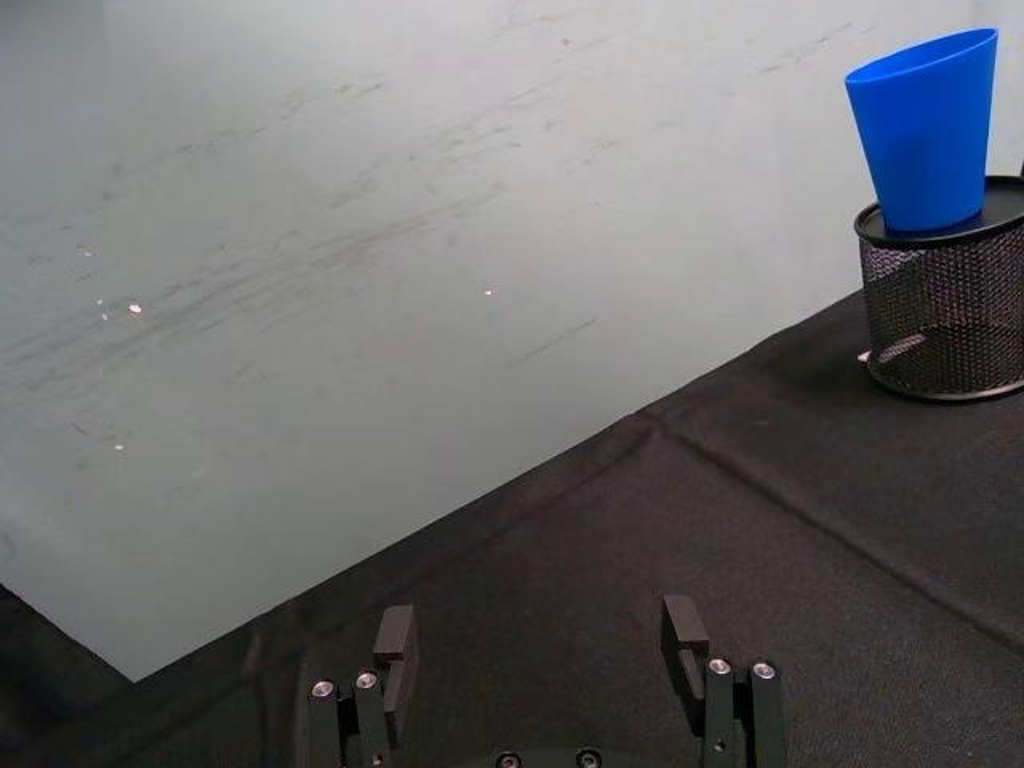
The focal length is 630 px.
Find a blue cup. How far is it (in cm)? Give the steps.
Pixel: (930, 128)
Edges: (916, 43), (965, 223)
Apparent size = sqrt((965 - 916)^2 + (223 - 43)^2) = 187 px
Physical size ≈ 9.6 cm
Distance from the camera = focal length * physical size / apparent size = 630 * 9.6 / 187 = 32.3 cm
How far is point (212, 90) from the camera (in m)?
0.559
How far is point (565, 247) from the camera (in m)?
0.718
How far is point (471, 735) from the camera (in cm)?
27.0
